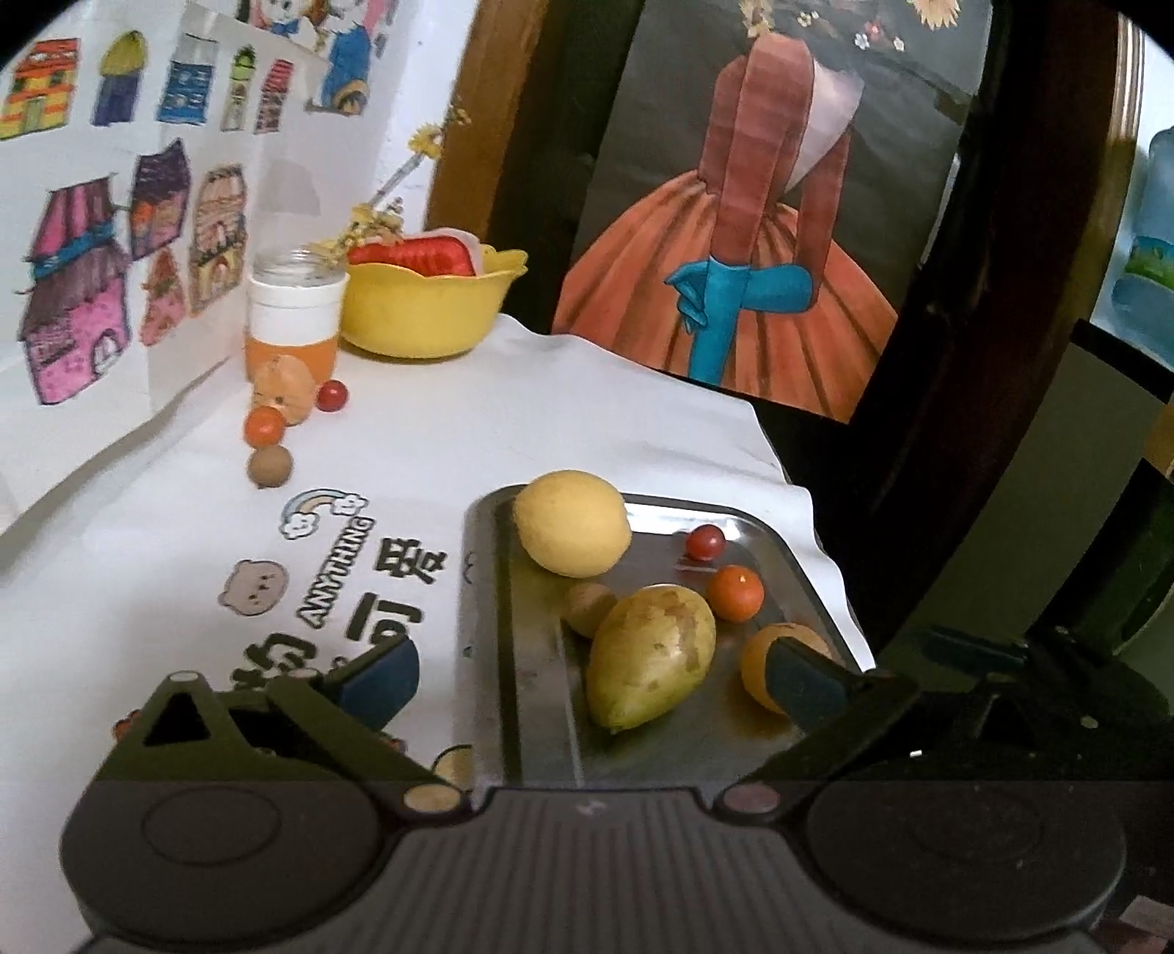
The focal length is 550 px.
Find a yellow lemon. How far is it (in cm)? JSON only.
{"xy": [573, 523], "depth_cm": 27.7}
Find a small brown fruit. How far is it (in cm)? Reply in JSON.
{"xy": [589, 607], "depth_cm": 26.4}
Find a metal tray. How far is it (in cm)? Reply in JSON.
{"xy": [514, 661], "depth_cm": 24.5}
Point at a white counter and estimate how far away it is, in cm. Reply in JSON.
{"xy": [412, 441], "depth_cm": 37.9}
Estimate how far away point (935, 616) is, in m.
0.81
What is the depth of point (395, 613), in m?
0.25
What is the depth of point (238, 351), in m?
0.37
